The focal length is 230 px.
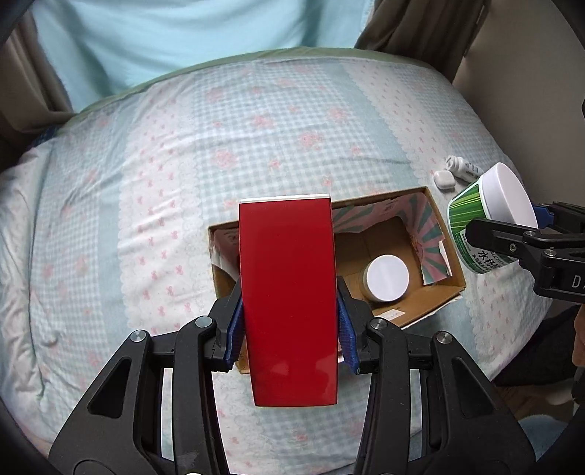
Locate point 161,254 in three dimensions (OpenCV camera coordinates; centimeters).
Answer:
(-21.7, 3.2, 33.1)

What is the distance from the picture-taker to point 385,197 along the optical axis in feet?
0.94

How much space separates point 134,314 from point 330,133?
1.646 ft

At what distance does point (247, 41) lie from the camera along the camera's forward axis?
609mm

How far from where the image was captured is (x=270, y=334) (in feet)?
0.32

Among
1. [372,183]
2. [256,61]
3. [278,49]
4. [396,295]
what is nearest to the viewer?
[396,295]

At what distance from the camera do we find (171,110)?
0.42 m

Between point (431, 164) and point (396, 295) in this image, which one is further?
point (431, 164)

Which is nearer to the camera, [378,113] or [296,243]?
[296,243]

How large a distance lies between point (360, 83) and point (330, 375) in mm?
645

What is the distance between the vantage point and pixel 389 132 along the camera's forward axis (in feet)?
1.44

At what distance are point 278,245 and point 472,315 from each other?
0.46m

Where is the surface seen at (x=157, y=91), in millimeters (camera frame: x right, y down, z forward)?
(-366, -387, 437)

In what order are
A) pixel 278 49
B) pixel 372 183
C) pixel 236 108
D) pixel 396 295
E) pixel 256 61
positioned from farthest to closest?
pixel 278 49 → pixel 256 61 → pixel 236 108 → pixel 372 183 → pixel 396 295

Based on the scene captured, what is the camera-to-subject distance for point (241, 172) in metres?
0.38

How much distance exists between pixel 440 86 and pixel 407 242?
25.36 inches

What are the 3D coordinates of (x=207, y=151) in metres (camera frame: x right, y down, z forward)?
(-0.165, -0.163, 0.394)

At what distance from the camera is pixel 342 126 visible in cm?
43.2

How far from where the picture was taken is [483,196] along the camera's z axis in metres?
0.10

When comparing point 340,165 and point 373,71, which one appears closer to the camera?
point 340,165

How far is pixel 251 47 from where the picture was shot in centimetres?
64.3

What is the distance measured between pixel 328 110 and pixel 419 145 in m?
0.23

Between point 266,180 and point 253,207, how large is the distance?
299mm
